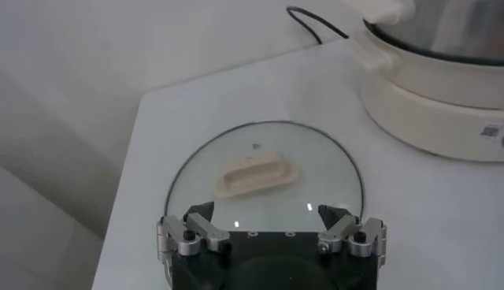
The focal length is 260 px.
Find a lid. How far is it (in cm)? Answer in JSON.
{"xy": [272, 169], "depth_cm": 34.2}
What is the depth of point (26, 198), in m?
0.53
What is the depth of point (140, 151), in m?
0.48
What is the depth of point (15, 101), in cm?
56.6
